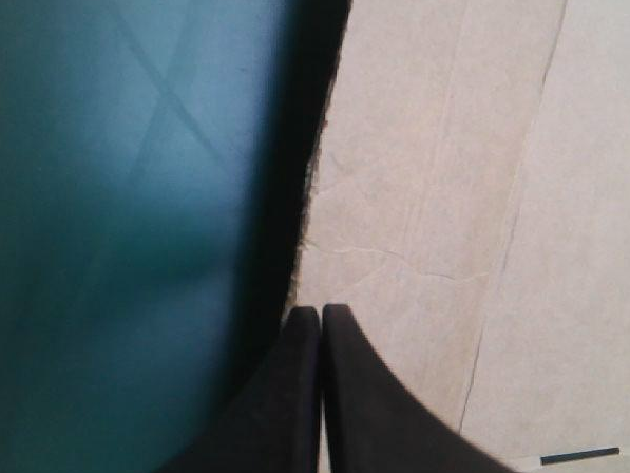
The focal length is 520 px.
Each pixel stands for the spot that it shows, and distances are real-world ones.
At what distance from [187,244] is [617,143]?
184 millimetres

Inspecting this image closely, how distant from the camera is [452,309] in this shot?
20.1 centimetres

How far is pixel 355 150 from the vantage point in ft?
0.540

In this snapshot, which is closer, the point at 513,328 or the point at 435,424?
the point at 435,424

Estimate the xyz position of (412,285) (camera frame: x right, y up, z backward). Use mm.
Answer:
(35, -18, -189)

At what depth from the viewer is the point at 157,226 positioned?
5.76 inches

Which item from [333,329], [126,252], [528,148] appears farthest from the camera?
[528,148]

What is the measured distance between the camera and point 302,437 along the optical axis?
0.230ft

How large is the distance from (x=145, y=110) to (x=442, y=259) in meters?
0.115

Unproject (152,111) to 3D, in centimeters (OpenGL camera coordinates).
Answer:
(-4.3, 3.3, -13.8)

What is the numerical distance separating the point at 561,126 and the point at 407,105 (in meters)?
0.075

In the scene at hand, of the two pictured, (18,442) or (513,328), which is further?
(513,328)

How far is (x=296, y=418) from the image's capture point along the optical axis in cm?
7.5

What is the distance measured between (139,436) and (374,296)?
0.084m

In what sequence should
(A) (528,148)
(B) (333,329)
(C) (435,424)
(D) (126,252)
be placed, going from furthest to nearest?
(A) (528,148), (D) (126,252), (B) (333,329), (C) (435,424)

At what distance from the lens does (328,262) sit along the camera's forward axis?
169mm

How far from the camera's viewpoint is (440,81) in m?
0.175

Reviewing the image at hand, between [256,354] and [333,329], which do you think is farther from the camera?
[256,354]

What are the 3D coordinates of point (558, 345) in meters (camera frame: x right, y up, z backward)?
(0.107, -0.048, -0.235)

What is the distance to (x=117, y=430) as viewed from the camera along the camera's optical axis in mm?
156

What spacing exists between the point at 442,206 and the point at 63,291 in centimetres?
12.4

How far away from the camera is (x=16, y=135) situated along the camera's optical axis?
0.127 m

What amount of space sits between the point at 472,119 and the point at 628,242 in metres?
0.112
